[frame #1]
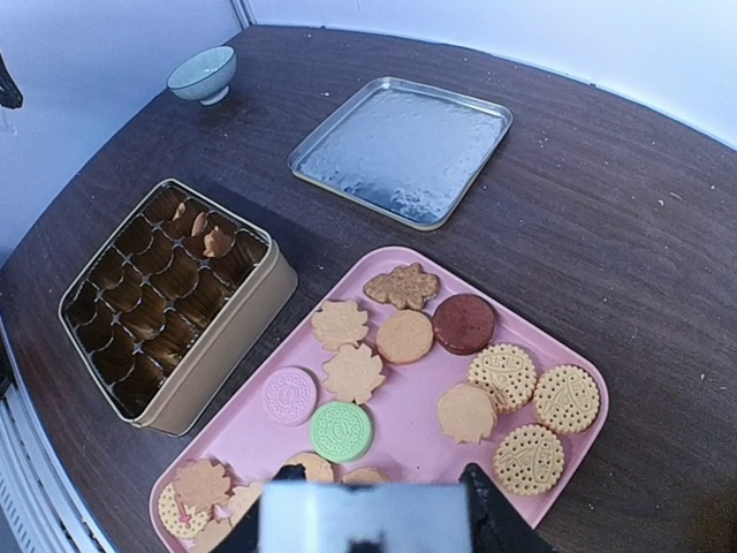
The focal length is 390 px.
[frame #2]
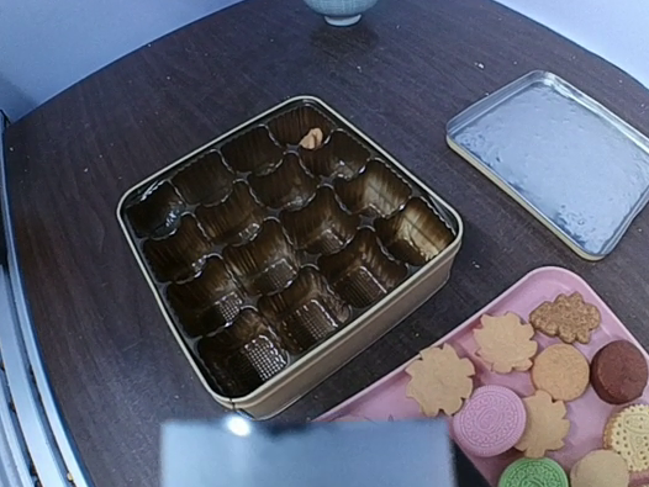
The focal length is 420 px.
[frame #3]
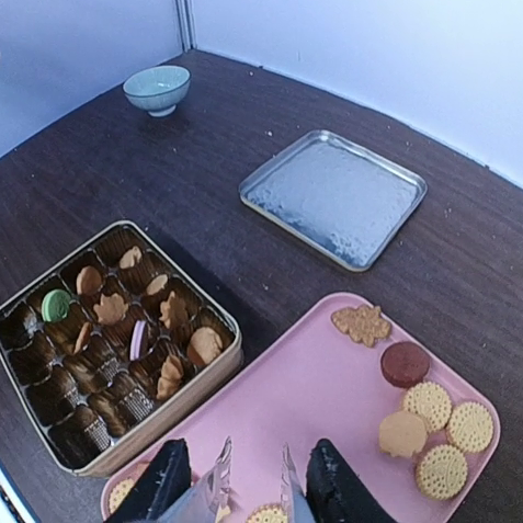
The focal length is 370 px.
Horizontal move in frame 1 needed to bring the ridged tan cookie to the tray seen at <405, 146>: left.
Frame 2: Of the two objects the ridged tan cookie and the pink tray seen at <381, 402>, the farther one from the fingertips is the ridged tan cookie.
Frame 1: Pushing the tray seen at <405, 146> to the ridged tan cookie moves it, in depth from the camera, closer
